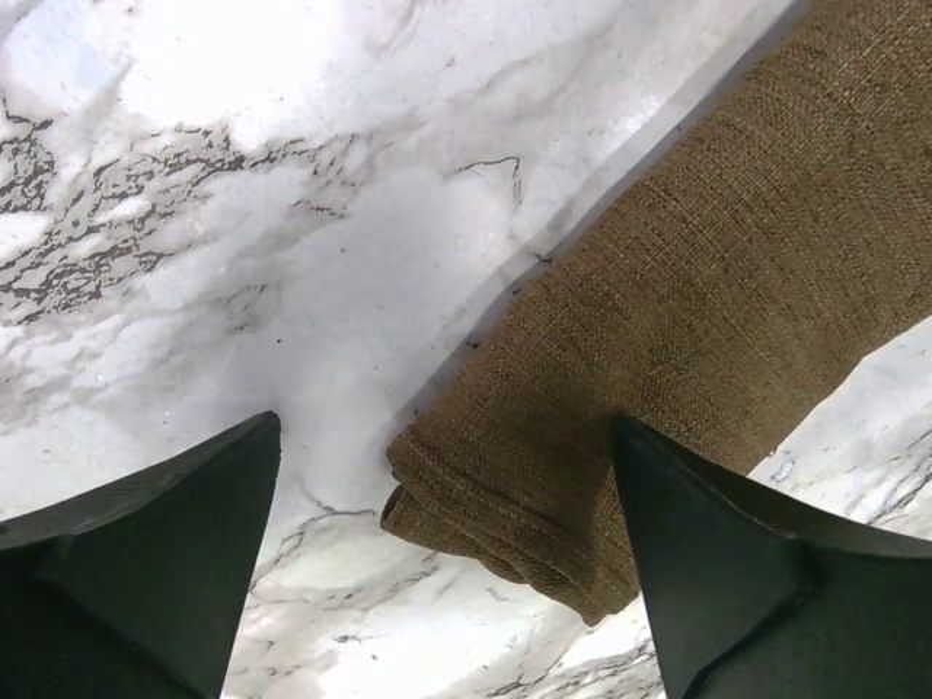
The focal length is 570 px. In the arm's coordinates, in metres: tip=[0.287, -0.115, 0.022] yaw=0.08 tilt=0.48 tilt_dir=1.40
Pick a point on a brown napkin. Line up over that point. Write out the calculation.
Brown napkin: at (765, 258)
Going straight down, the gripper lands at: (445, 428)
Error right in the picture ≈ 0.069 m
Error up in the picture ≈ 0.048 m
Picture right, in the arm's axes = (cos(yaw), sin(yaw)) = (cos(0.08), sin(0.08)) = (0.997, 0.080)
Picture up, in the arm's axes = (-sin(yaw), cos(yaw)) = (-0.080, 0.997)
Move = error right × picture right + error up × picture up = 0.069 × (0.997, 0.080) + 0.048 × (-0.080, 0.997) = (0.065, 0.053) m
Goal = tip + move = (0.287, -0.115) + (0.065, 0.053) = (0.352, -0.062) m
Distance to move = √(0.065² + 0.053²) = 0.084 m
Lined up before moving (within 0.02 m)? 0.084 ≥ 0.02, so no
